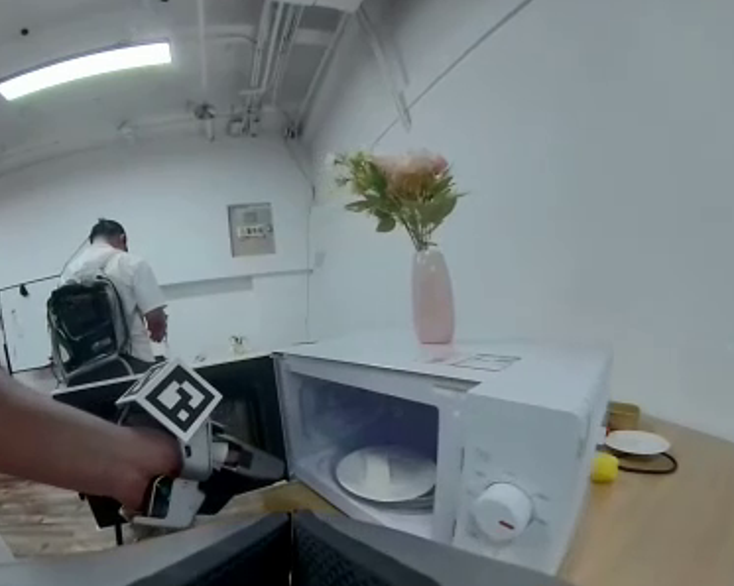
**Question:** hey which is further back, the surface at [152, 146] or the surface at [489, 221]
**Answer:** The surface at [152, 146]

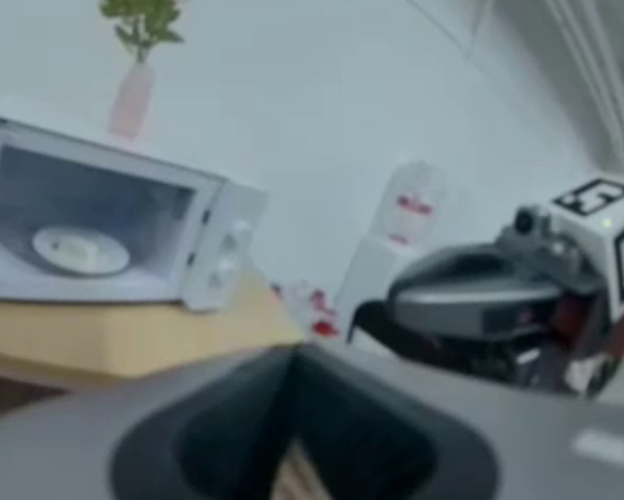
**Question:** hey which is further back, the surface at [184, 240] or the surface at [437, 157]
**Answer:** The surface at [437, 157]

